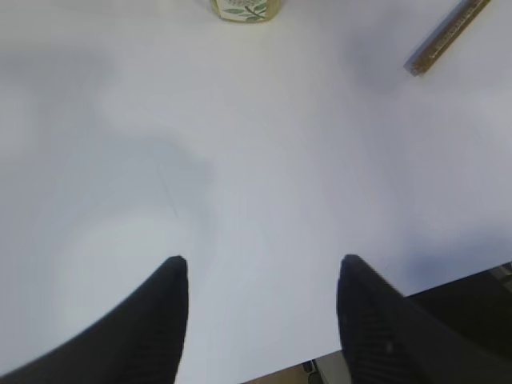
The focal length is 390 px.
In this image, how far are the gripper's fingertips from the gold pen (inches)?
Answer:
11.4 inches.
